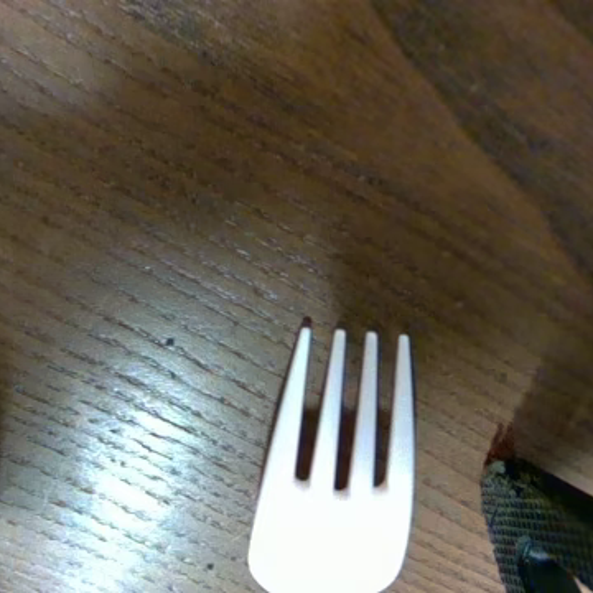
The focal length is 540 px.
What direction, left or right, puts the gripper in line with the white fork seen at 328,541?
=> Right
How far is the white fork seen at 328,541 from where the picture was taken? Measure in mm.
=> 92 mm
